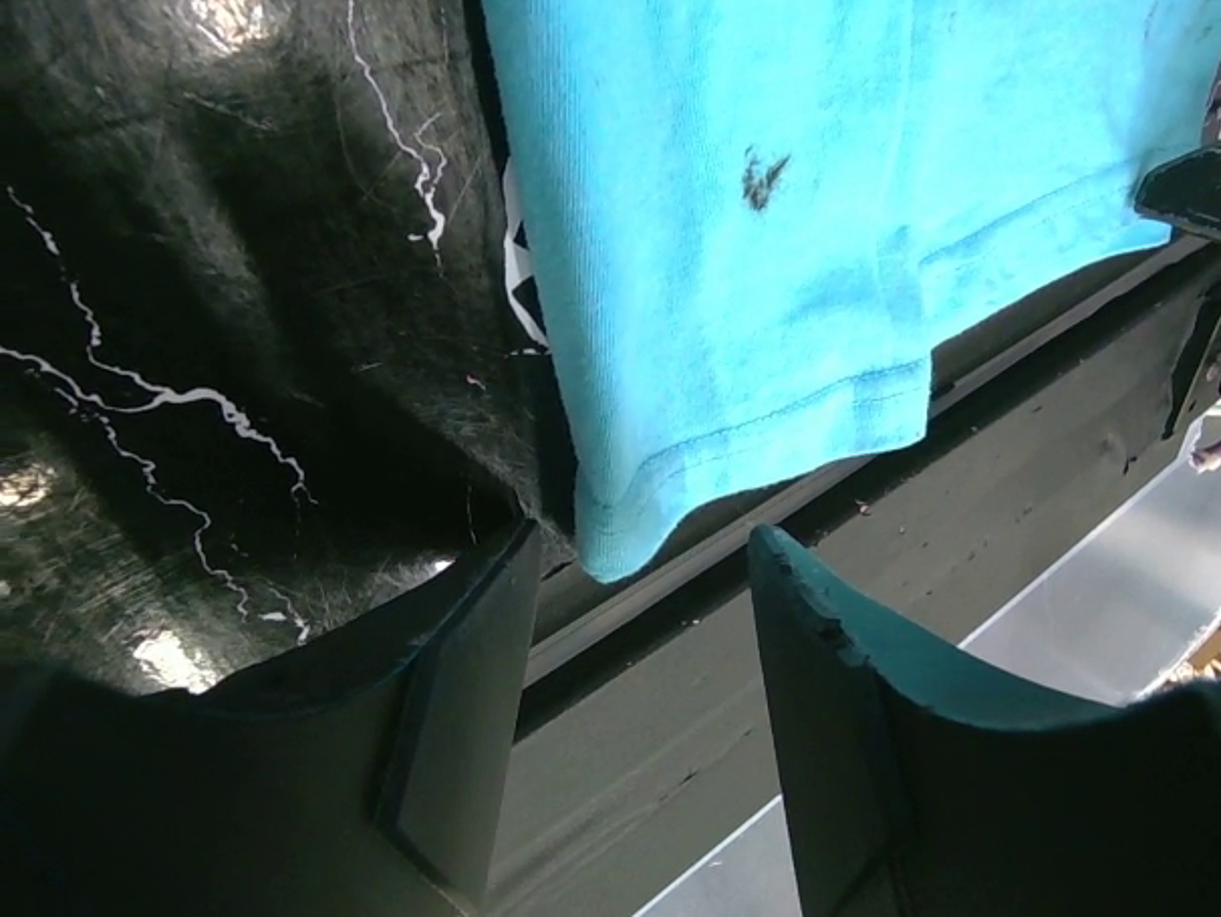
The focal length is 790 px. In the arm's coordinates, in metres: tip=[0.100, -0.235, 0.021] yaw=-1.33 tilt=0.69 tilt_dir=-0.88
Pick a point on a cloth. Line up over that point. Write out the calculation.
Cloth: at (798, 162)
Where the gripper would land: (633, 538)
Gap right in the image ≈ 0.040 m
Gap up in the image ≈ 0.063 m
Image right, in the arm's axes = (cos(yaw), sin(yaw)) = (cos(-1.33), sin(-1.33)) = (0.238, -0.971)
Image up, in the arm's axes = (-sin(yaw), cos(yaw)) = (0.971, 0.238)
Move = gap right × image right + gap up × image up = 0.040 × (0.238, -0.971) + 0.063 × (0.971, 0.238) = (0.071, -0.024) m
Target = tip + move = (0.100, -0.235) + (0.071, -0.024) = (0.171, -0.259) m
Length of the move = √(0.071² + (-0.024)²) = 0.075 m
Lined up before moving (within 0.02 m)? 0.075 ≥ 0.02, so no
